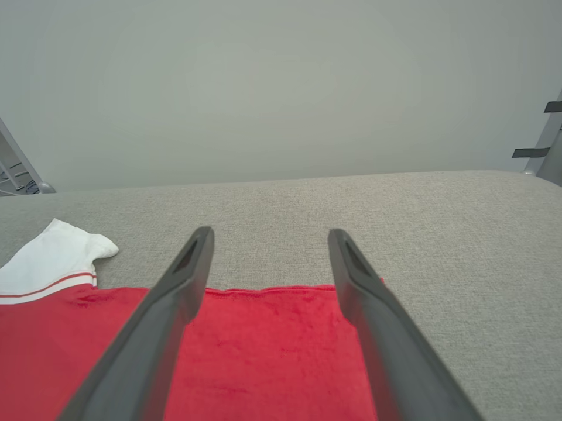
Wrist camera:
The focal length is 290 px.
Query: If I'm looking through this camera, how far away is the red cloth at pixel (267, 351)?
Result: 21.7 cm.
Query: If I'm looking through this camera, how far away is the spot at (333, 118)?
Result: 56.8 cm.
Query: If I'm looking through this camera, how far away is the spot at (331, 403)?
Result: 19.0 cm.
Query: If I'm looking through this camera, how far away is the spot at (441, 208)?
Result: 34.6 cm.
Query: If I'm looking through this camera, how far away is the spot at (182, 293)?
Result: 7.6 cm.
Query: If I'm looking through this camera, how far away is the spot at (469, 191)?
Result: 37.6 cm.
